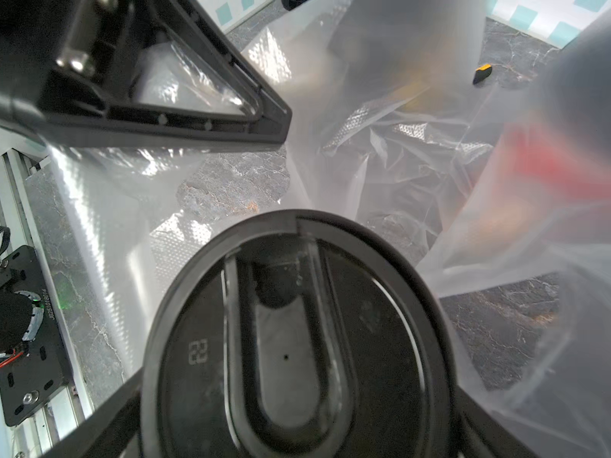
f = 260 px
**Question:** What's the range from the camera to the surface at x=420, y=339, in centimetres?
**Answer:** around 6.8 cm

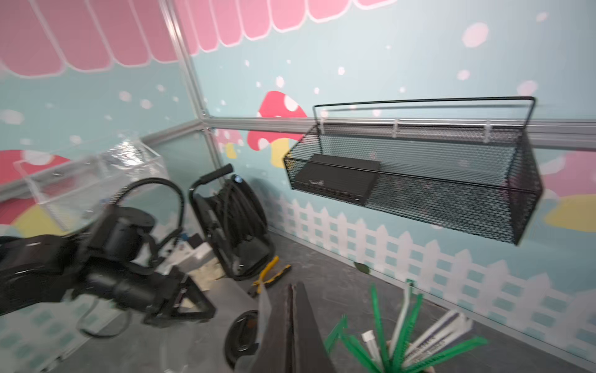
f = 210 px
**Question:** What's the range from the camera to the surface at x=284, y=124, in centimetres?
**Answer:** around 60.4 cm

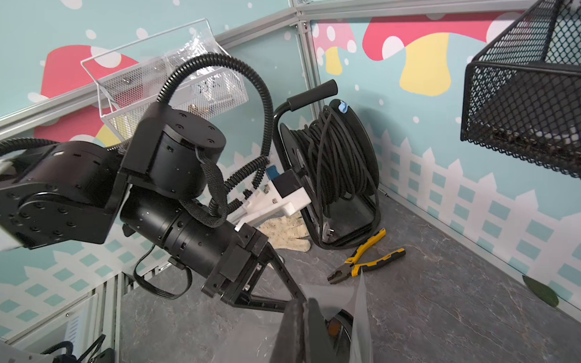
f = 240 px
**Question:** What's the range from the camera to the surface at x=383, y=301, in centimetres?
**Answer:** around 45.4 cm

